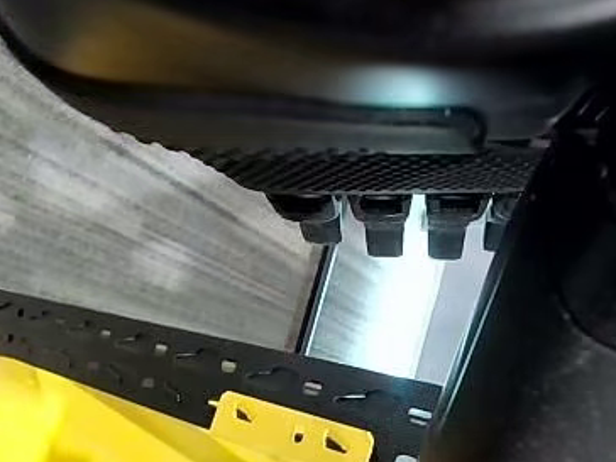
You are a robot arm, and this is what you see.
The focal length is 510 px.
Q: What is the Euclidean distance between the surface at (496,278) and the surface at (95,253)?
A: Straight line: 755 mm.
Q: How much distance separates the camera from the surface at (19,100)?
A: 699 mm, roughly.
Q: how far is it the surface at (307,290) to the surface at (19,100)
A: Close to 563 mm.
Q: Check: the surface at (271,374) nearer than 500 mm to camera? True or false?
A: true
